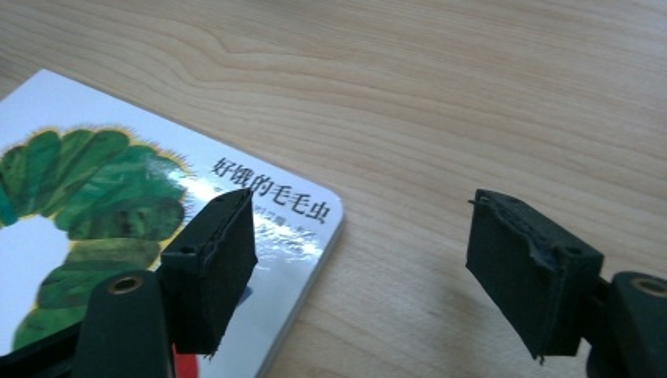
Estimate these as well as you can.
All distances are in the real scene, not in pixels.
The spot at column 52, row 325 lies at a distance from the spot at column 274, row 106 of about 11.9 cm.
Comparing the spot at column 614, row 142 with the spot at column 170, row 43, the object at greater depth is the spot at column 170, row 43.
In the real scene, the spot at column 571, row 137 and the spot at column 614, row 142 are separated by 1.5 cm, point to point.
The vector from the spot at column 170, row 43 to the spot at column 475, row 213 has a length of 19.7 cm.
